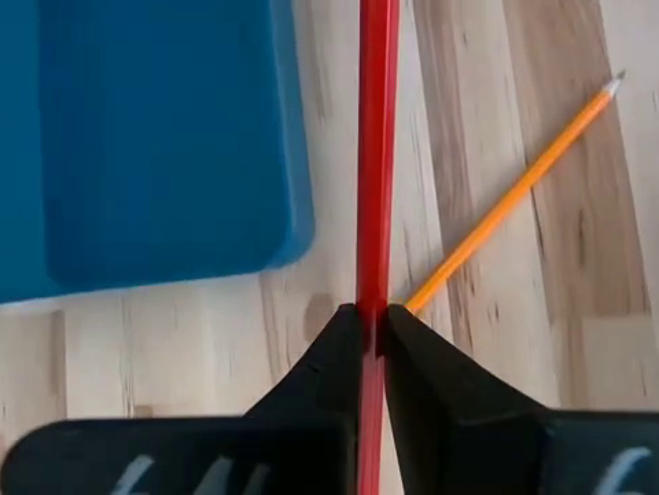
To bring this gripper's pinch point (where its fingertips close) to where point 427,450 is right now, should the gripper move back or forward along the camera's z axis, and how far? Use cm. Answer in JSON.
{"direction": "back", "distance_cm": 4.1}

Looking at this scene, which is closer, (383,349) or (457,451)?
(457,451)

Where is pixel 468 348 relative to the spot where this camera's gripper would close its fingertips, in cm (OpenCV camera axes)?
(5.6, 3.0, 10.6)

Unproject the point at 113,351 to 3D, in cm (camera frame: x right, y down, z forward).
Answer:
(-12.4, 6.0, 25.6)

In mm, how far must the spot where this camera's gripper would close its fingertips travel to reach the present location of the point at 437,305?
119

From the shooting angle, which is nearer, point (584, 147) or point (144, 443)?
point (144, 443)

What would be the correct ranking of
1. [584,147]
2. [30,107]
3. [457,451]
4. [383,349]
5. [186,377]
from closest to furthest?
[457,451], [383,349], [584,147], [186,377], [30,107]

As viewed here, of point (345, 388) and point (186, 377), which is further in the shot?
point (186, 377)

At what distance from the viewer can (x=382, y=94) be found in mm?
92

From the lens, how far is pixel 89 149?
0.272 m

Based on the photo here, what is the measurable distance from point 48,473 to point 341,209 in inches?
8.07

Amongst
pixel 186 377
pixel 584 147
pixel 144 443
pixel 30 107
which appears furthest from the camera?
pixel 30 107

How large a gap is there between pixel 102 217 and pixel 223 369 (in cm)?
11.6

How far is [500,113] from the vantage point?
0.727ft

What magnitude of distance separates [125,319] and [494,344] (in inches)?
7.93

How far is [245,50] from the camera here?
0.841 feet

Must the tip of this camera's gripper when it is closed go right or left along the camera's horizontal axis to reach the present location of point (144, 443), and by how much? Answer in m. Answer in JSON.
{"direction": "left", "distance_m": 0.026}

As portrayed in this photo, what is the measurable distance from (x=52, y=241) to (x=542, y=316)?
0.276 m

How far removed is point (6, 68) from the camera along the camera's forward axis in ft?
0.857

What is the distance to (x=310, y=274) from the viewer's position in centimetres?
23.5

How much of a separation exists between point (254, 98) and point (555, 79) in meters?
0.158

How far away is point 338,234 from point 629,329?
0.471ft

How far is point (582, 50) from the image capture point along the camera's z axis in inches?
8.49

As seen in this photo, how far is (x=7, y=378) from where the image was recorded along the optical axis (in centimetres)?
26.9

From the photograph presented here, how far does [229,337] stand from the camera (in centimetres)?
24.2

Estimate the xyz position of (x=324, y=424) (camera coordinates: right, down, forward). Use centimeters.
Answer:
(0.0, 1.4, 3.5)

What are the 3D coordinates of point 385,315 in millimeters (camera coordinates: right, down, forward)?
(12, 15, 98)
